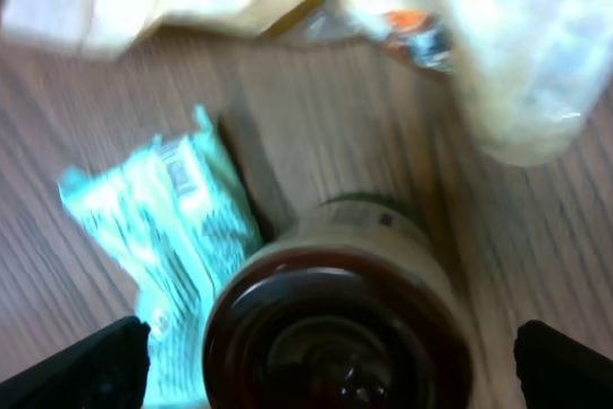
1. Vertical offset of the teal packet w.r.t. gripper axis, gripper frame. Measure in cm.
up by 0.6
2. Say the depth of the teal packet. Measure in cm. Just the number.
15.1
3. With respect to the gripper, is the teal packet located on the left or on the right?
left
